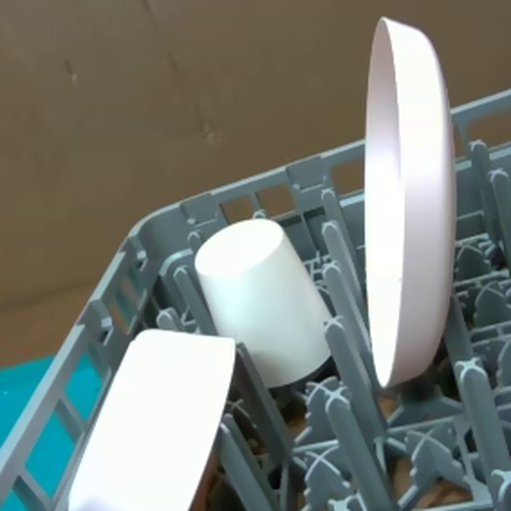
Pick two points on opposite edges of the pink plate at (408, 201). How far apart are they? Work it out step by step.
Physical span ≈ 14.9 cm
Opposite edges: (408, 26), (408, 380)
Span in pixels = 380 − 26 = 354 px
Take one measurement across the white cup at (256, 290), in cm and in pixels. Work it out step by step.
Physical span ≈ 10.1 cm
Opposite edges: (221, 230), (306, 376)
Span in pixels = √((306 − 221)² + (376 − 230)²) = 169 px
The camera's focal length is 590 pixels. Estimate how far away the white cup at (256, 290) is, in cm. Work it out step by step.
Depth = focal length × physical span ÷ span in pixels = 590 × 10.1 ÷ 169 = 35.3 cm
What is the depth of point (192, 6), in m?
0.54
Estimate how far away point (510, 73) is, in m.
0.53
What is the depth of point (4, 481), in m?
0.26
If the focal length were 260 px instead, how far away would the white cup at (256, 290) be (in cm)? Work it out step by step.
Depth = focal length × physical span ÷ span in pixels = 260 × 10.1 ÷ 169 = 15.5 cm
